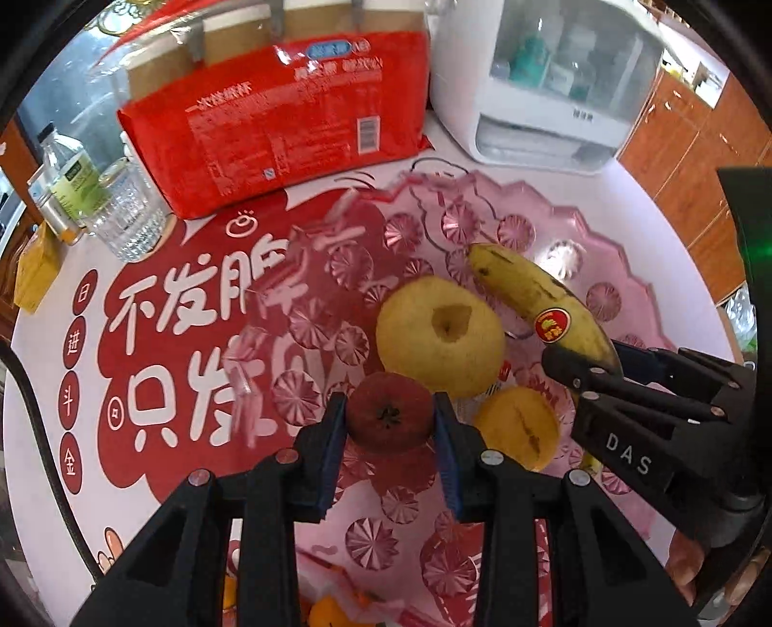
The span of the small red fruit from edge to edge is 1.3 in.
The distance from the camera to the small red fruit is 4.0 in.
